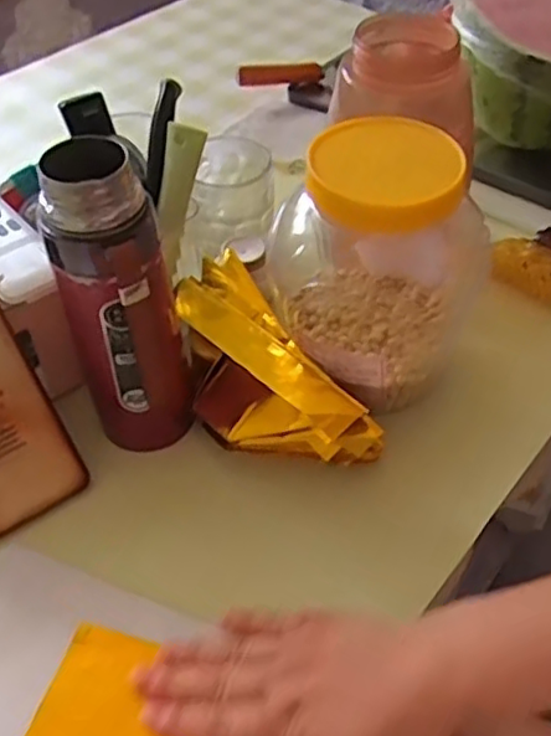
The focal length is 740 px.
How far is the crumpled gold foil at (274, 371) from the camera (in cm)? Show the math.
Edge pixels: (204, 259), (374, 460)
True span ≈ 19.0 cm
Span in pixels = sqrt((374 - 204)^2 + (460 - 259)^2) = 263 px
Depth = focal length * true span / span in pixels = 740 * 19.0 / 263 = 53.5 cm
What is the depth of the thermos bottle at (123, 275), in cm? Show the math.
Edge pixels: (71, 136), (166, 447)
True span ≈ 20.4 cm
Span in pixels = sqrt((166 - 71)^2 + (447 - 136)^2) = 325 px
Depth = focal length * true span / span in pixels = 740 * 20.4 / 325 = 46.4 cm
